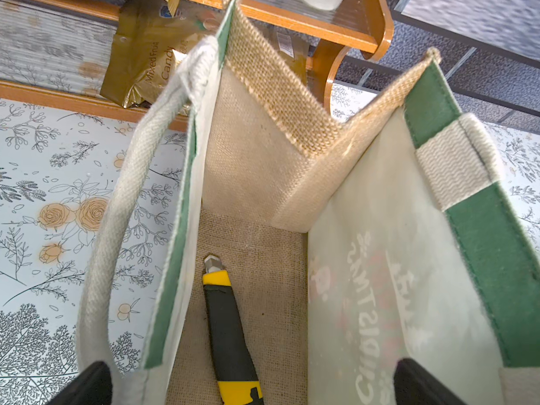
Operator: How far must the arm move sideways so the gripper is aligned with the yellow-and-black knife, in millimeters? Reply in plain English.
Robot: It's 14 mm to the left.
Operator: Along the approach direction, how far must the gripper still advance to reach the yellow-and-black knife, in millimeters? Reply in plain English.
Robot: Estimated 128 mm.
